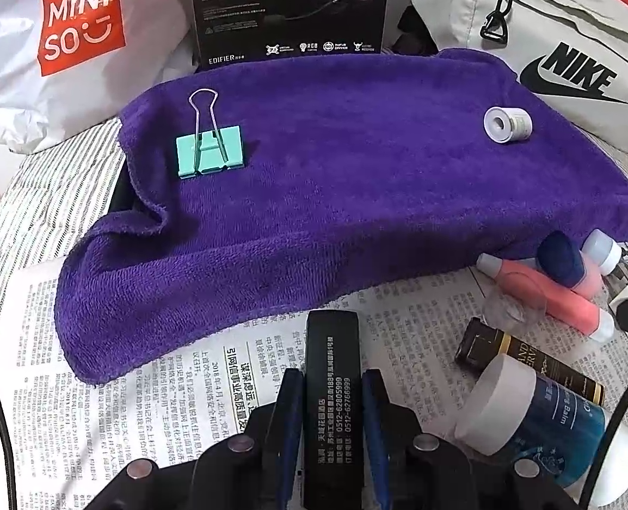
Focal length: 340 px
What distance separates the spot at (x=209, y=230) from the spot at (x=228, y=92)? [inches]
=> Best guess: 5.6 in.
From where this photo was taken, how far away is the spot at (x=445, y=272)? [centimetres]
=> Around 15.4 cm.
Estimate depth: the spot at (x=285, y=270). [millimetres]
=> That's 124 mm.
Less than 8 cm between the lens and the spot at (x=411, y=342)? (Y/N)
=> N
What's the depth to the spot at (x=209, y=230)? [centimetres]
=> I'd say 16.7 cm.
